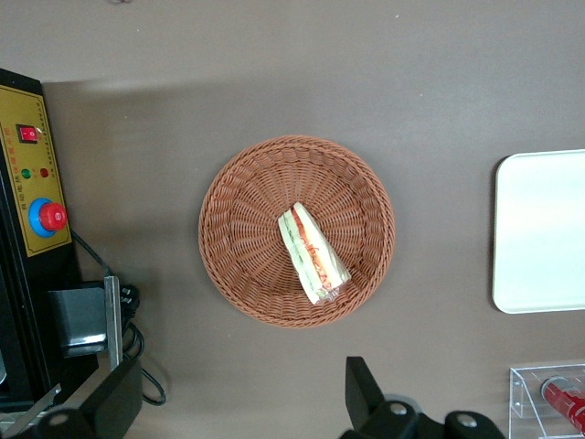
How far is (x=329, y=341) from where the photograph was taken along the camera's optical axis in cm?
61.5

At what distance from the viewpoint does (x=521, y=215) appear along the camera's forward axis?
0.573m

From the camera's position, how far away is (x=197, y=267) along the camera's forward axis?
59.7cm

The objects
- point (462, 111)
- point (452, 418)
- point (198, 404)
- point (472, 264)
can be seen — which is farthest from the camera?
point (198, 404)

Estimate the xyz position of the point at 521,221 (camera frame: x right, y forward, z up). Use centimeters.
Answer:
(36.9, 57.4, 0.4)

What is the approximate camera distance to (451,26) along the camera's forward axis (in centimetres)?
53.1

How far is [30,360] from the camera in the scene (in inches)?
18.44

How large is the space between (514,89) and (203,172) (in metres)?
0.503

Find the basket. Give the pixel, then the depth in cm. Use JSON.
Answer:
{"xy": [238, 201], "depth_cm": 56.3}

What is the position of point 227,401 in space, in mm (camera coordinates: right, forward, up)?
(-122, 636, -321)

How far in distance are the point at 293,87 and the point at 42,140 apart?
1.269ft

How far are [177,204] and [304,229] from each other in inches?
8.64

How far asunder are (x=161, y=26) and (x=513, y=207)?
2.041ft

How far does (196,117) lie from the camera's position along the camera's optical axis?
558 mm

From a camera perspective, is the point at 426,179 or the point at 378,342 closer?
the point at 426,179

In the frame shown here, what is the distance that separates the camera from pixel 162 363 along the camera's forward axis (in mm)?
626

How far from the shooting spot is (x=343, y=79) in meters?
0.546

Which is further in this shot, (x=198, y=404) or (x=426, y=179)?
(x=198, y=404)
